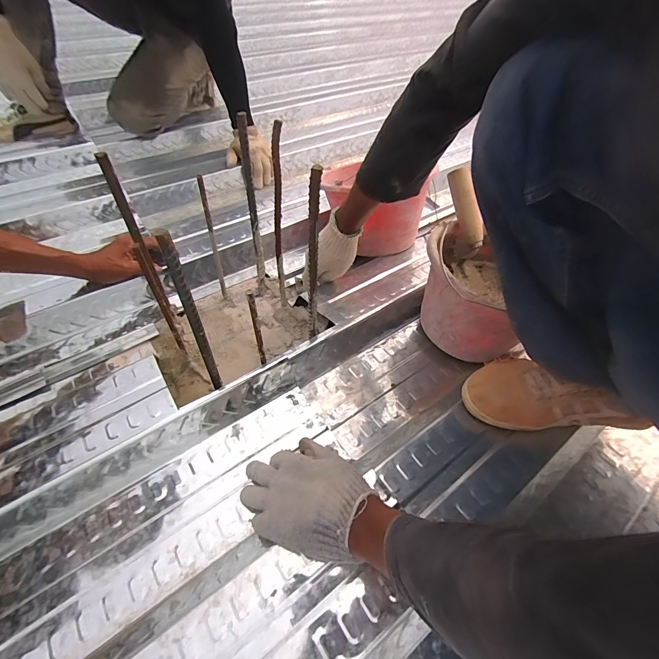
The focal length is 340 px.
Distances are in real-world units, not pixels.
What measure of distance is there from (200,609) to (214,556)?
66 millimetres

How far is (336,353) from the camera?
58.1 cm

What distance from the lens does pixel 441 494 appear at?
1.366ft

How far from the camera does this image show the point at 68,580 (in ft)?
1.24

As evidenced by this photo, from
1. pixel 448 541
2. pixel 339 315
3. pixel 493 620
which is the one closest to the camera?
pixel 493 620

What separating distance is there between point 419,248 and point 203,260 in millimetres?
462

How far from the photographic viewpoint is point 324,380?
0.57 meters

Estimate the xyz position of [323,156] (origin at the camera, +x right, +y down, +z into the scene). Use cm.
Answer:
(-1.8, -53.7, 105.5)

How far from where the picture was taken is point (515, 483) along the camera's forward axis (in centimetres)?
42.8

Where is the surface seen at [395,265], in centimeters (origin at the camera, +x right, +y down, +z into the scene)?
(13.7, -13.2, 70.2)

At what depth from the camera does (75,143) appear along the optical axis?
3.158 feet

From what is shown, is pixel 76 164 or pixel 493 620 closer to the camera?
pixel 493 620

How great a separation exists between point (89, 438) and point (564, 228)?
0.57 metres

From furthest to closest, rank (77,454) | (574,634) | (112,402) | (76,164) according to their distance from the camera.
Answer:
(76,164) → (112,402) → (77,454) → (574,634)

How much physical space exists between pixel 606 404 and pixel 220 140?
124.2 cm

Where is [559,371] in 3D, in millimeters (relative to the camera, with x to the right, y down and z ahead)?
(285, 52, 421)

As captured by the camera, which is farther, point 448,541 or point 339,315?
point 339,315

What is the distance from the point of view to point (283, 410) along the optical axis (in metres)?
0.53

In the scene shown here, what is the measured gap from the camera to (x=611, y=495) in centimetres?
46.5

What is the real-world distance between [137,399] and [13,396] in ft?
0.75

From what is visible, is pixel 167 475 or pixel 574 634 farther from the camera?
pixel 167 475

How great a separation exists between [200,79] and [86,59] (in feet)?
2.88

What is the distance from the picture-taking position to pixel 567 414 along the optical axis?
17.19 inches
